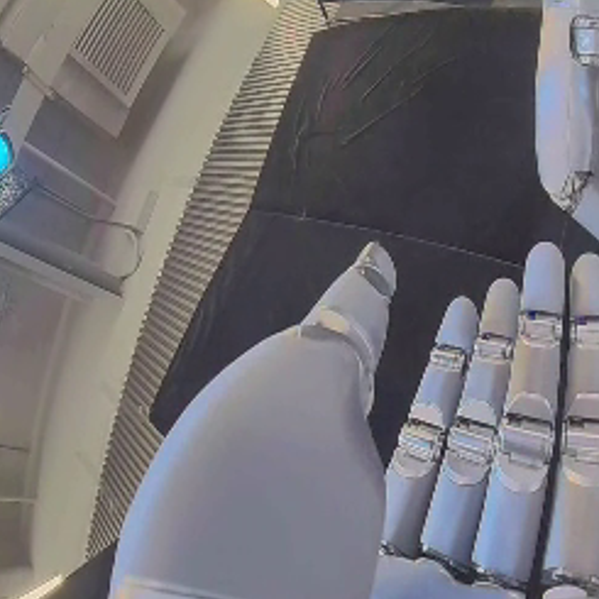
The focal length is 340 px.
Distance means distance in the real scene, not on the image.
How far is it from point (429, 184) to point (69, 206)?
2.03 metres

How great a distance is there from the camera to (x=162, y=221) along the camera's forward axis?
1.61 m

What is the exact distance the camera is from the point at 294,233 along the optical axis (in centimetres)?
103.0

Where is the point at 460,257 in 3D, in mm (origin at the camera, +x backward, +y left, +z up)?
(-710, -371, 87)

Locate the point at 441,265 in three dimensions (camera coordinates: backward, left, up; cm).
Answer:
(-73.4, -33.1, 7.2)

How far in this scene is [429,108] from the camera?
2.921ft

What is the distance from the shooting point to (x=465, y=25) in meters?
0.93

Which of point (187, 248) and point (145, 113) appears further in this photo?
point (145, 113)

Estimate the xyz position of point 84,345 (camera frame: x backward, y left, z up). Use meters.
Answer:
(-1.626, 1.186, -0.162)

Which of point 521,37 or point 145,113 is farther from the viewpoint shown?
point 145,113

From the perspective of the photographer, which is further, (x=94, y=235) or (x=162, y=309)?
(x=94, y=235)

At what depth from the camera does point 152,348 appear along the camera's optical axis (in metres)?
1.37

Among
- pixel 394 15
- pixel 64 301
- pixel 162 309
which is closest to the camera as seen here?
pixel 394 15

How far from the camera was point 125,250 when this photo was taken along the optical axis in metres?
1.71

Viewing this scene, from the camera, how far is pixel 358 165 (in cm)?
97.1

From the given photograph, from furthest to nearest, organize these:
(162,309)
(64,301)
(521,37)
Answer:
(64,301)
(162,309)
(521,37)

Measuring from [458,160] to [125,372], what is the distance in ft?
4.83

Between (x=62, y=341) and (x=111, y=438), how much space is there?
2.335 ft

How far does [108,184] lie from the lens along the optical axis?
194.2 centimetres

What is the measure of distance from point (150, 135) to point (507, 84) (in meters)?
1.85

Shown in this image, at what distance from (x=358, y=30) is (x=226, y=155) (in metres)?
0.72

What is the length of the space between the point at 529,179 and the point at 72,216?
229.0 cm

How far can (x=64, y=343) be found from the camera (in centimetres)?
170.1
